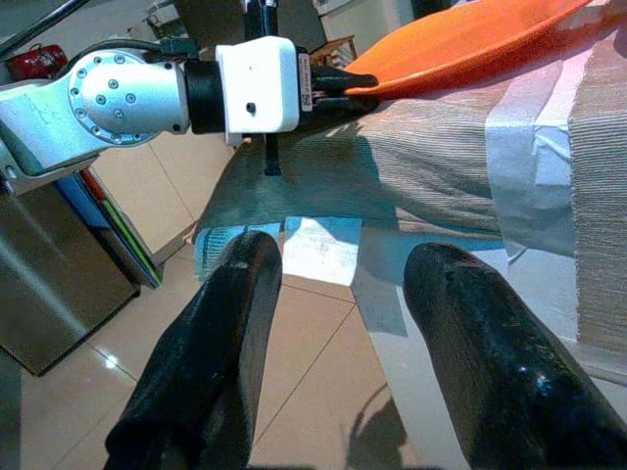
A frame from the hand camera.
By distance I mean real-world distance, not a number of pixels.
The point at (513,112) and the point at (71,148) are 257 mm apart.
From the lens, the point at (465,107) is about 232 mm away.
The camera is separated from the point at (513,112) by 209 mm.
The point at (71,148) lies at roughly 244 mm from the camera.
The point at (395,351) appears at a camera distance of 436 mm.
The point at (404,36) has a depth from the camera of 418 mm.
From the viewpoint of this photo, the point at (85,57) is 232 mm away.
Judging by eye, the point at (602,323) is 250 mm from the camera.
